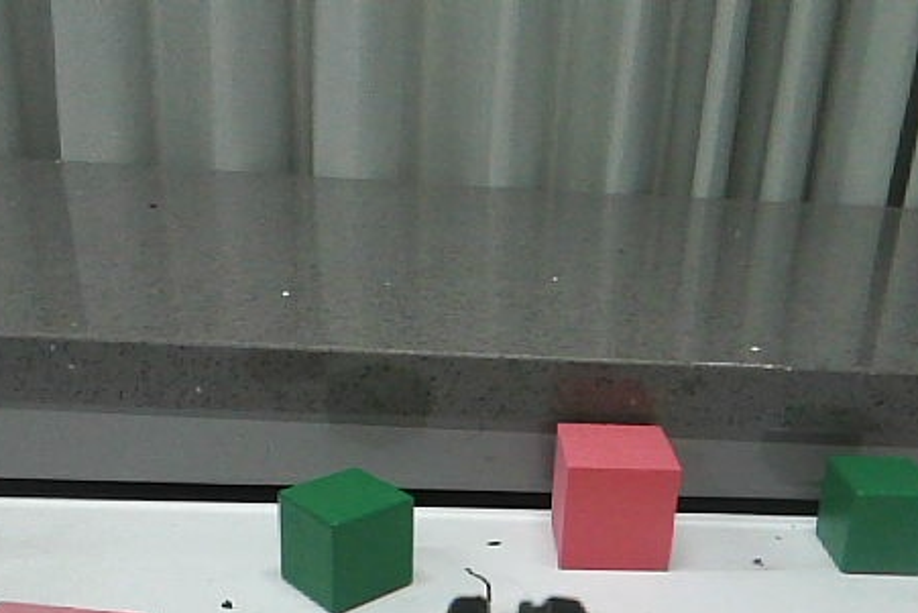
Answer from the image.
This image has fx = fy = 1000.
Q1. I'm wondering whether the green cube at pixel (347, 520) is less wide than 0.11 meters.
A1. yes

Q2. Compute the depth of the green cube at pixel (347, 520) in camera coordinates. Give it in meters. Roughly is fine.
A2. About 0.47 meters.

